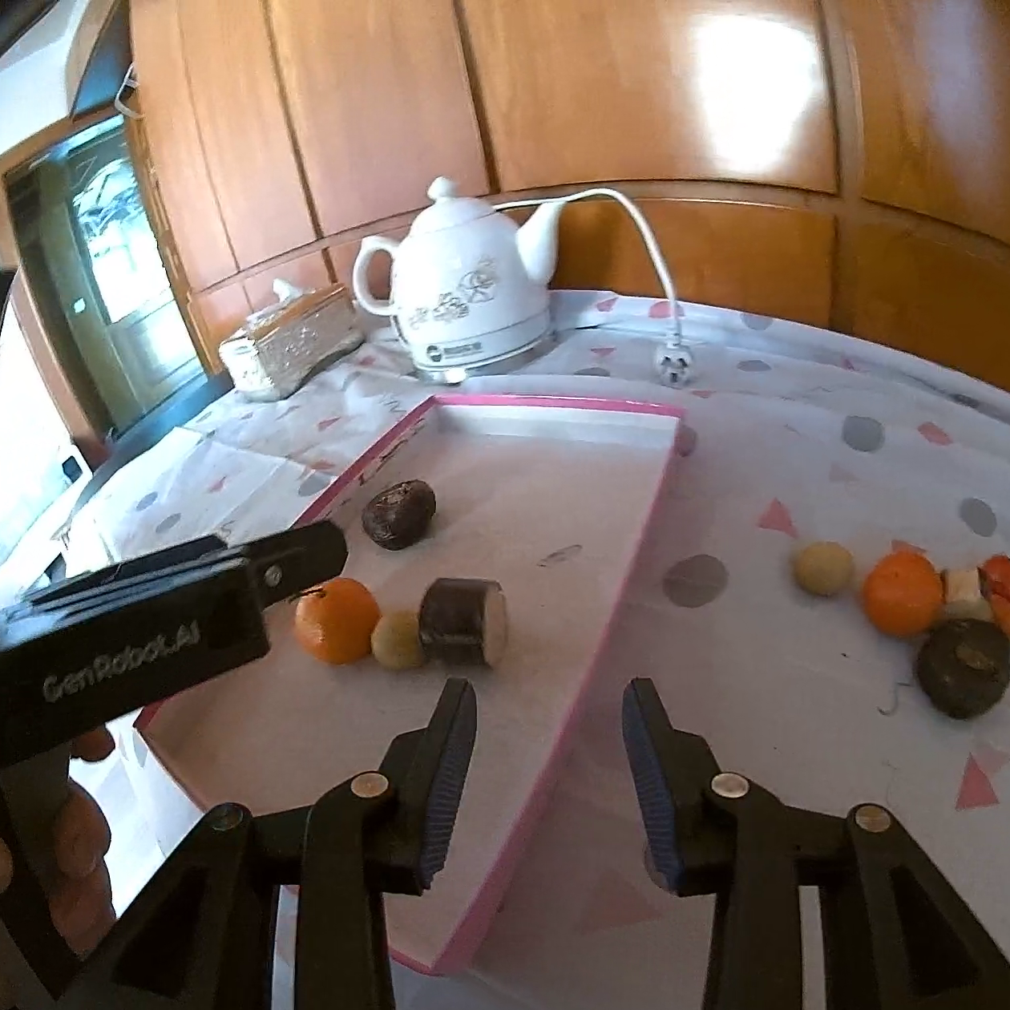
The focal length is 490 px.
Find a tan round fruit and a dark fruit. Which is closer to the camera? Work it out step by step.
Tan round fruit: at (823, 566), depth ≈ 20.2 cm
Dark fruit: at (396, 519), depth ≈ 25.7 cm
Depths: 20.2 < 25.7
Closer: tan round fruit
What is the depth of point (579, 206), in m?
0.427
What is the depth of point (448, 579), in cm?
19.7
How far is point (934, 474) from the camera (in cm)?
25.3
